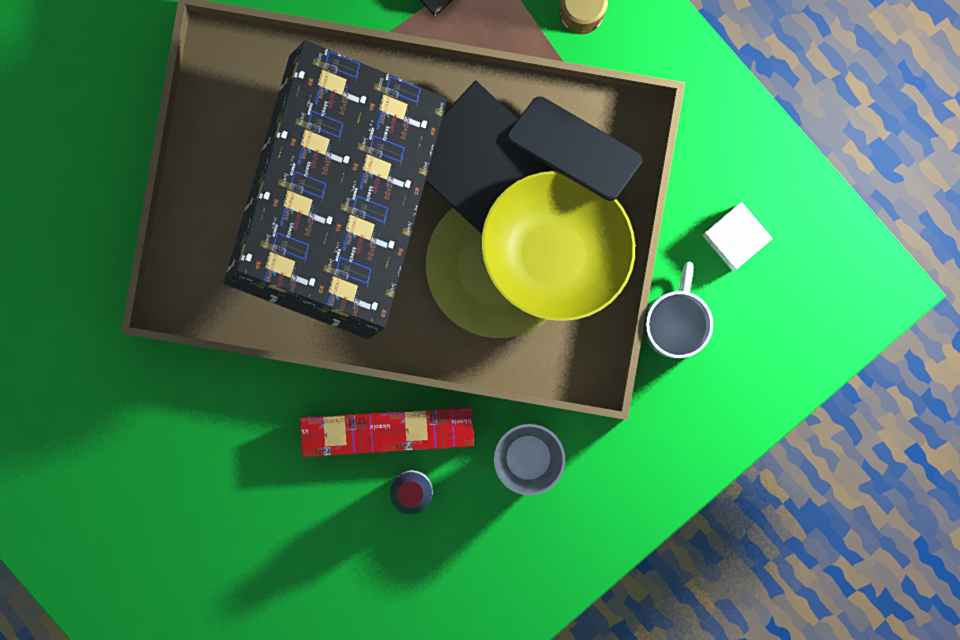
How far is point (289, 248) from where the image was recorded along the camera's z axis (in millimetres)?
3915

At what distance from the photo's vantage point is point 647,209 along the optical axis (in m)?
4.124

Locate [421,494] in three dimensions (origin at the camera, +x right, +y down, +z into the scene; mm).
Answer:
(-68, 202, 4014)

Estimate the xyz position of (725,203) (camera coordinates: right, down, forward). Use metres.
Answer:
(0.292, -0.139, 4.127)

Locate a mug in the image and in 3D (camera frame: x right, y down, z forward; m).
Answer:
[679,321], at (0.237, 0.002, 4.121)

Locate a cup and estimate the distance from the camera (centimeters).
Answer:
(529, 459), 411.8 centimeters

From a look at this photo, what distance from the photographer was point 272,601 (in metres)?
4.119

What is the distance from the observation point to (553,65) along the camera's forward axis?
13.302ft

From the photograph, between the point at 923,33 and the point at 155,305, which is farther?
the point at 923,33

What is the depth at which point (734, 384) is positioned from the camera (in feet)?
13.529

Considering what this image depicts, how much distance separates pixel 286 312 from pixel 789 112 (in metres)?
1.016

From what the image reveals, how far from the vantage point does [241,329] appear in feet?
13.522

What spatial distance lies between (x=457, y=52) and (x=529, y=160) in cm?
15.3

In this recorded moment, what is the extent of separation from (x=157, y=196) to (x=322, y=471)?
381 mm

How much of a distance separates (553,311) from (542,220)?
0.385 feet

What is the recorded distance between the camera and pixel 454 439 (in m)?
4.081

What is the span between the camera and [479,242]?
411.9 centimetres
